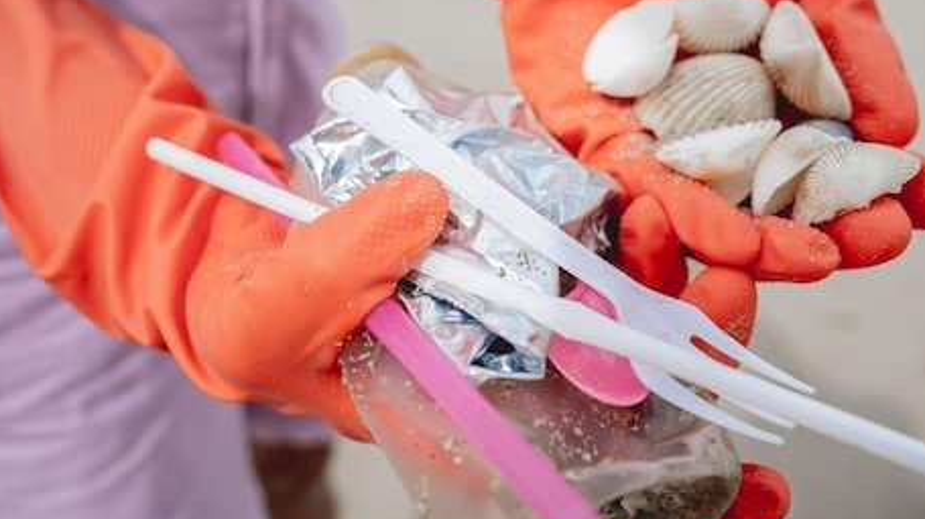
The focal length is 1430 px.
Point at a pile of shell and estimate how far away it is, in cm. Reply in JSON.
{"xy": [741, 98], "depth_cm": 38.1}
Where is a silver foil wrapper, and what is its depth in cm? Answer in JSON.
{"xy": [466, 231], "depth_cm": 34.6}
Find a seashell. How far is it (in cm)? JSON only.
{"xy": [708, 96], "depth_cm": 38.0}
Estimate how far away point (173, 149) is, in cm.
37.2
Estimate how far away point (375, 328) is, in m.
0.334
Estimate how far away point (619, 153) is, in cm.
38.1
